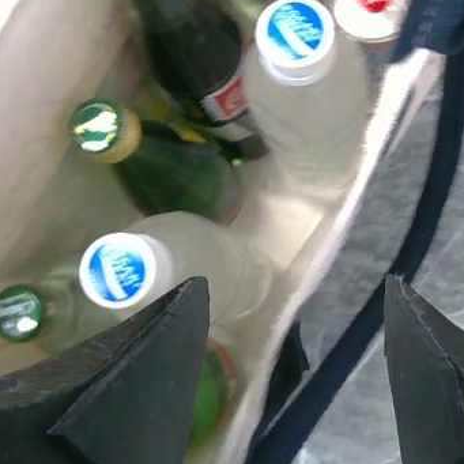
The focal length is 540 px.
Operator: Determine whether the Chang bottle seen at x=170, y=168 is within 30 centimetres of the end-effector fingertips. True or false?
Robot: True.
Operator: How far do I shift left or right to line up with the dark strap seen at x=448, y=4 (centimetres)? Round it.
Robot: Right: 5 centimetres.
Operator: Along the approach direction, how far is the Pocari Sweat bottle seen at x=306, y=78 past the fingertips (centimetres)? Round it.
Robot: 11 centimetres.
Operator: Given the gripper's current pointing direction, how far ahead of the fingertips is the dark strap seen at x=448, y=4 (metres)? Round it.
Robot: 0.07 metres.
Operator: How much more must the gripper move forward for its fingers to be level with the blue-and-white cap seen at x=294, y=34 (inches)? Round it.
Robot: 4 inches.
